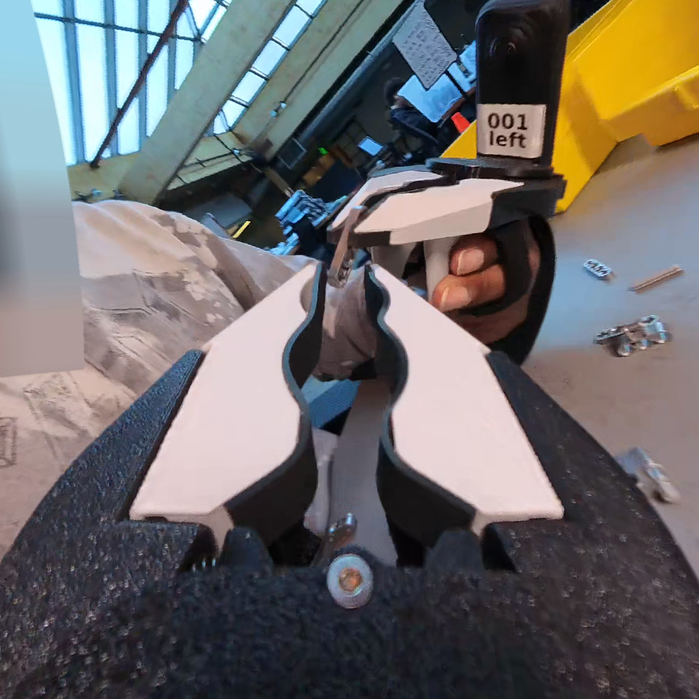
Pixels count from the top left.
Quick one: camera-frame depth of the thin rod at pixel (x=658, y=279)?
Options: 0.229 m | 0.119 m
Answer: 0.229 m
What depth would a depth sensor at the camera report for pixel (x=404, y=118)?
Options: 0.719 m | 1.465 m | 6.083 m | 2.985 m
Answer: 2.985 m
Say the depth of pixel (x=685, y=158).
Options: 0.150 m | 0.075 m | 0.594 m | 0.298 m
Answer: 0.298 m
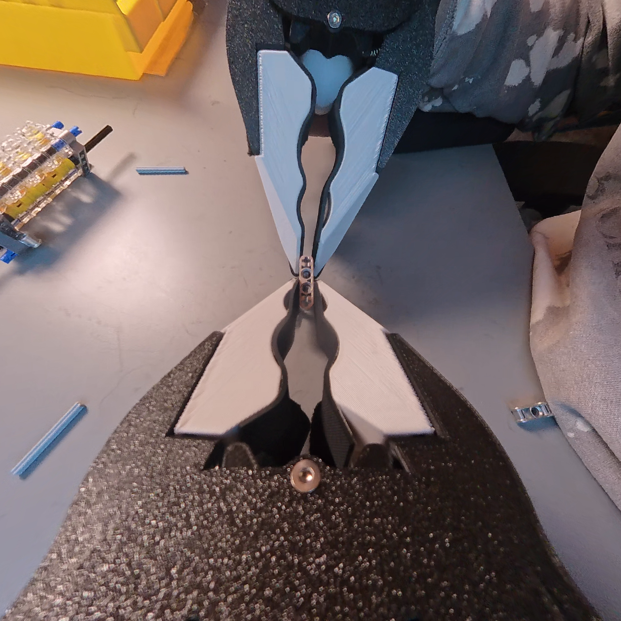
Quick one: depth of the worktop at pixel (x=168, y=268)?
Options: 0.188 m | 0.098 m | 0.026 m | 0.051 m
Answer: 0.188 m
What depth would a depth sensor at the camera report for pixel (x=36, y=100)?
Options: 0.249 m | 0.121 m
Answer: 0.249 m
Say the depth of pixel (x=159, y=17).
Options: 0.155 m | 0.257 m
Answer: 0.257 m
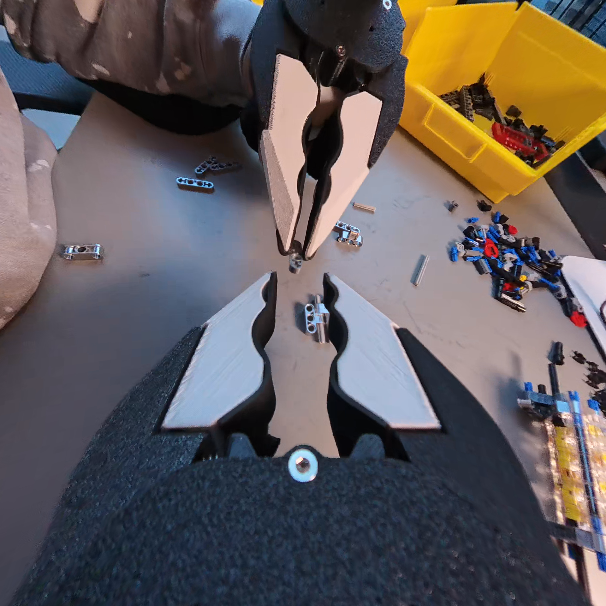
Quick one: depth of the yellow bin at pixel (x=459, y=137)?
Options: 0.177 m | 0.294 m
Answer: 0.294 m
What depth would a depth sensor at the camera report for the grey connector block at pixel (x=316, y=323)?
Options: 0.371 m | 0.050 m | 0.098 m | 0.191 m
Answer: 0.191 m
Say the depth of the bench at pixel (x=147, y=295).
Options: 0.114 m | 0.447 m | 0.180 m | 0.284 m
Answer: 0.180 m
